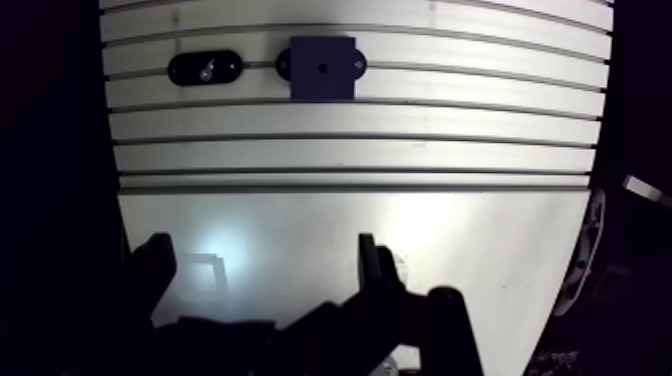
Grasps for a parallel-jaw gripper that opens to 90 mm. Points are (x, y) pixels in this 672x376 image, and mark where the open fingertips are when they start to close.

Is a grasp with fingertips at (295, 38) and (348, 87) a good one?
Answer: No

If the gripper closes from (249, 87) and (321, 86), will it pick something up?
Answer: No

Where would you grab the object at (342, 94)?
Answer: [[285, 66], [358, 66]]

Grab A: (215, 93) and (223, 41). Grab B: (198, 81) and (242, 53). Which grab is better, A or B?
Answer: A

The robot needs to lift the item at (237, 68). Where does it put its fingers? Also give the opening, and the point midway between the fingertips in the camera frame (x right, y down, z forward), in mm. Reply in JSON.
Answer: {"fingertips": [[188, 42], [224, 94]], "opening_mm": 89, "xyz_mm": [-168, -174, 474]}

